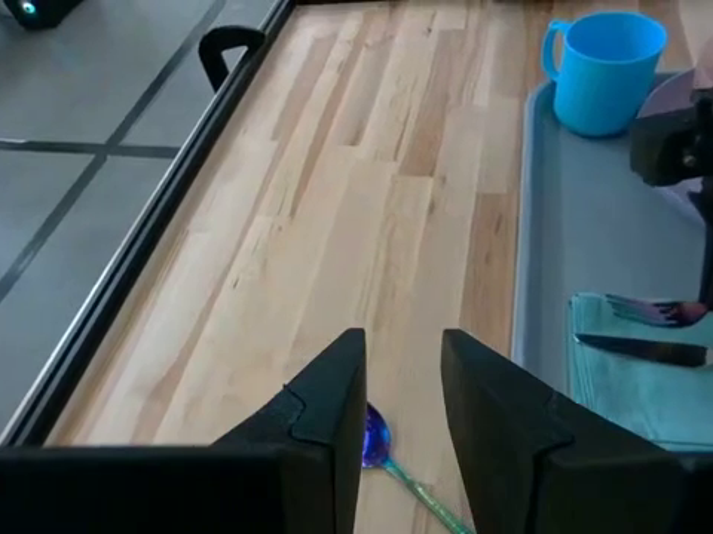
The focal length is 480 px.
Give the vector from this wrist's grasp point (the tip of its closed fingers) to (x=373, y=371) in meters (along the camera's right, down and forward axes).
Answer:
(0.001, 0.063, 0.271)

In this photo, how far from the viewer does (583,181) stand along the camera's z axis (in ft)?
1.486

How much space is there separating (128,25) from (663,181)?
3.326 metres

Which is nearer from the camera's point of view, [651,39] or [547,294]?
[547,294]

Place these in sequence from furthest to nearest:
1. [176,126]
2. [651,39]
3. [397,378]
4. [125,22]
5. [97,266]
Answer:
[125,22] → [176,126] → [97,266] → [651,39] → [397,378]

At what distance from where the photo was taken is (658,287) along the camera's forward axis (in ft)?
1.234

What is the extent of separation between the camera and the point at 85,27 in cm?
297.5

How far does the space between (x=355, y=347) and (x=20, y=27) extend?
4041 mm

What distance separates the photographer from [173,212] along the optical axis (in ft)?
1.737

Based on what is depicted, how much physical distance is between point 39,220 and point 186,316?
184.4cm

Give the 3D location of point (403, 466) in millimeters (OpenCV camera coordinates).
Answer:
(33, 140, 334)

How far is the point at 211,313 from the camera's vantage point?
44.2 cm

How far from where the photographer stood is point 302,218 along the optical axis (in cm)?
49.3

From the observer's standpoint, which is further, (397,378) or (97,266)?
(97,266)

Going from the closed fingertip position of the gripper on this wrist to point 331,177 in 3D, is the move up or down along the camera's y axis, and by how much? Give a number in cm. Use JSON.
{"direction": "up", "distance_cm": 11.7}

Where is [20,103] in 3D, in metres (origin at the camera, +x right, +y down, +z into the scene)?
(-1.751, -0.854, 2.518)

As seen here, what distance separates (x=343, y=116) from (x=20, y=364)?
4.821ft

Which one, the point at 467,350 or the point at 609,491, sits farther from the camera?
the point at 467,350

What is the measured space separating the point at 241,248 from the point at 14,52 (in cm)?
335.8

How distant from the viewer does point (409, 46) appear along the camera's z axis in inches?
25.61

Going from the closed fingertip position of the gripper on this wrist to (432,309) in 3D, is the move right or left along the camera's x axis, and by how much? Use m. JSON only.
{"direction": "right", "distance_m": 0.052}

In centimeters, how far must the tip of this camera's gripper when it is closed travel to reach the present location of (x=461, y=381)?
2.3

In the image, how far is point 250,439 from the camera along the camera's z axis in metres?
0.060

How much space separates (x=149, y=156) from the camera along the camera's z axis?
203.4 cm

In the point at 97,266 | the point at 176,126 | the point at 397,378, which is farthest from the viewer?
the point at 176,126

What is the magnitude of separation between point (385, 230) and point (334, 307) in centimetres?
9.5

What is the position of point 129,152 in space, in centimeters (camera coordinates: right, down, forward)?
(-97.1, -49.3, 207.5)
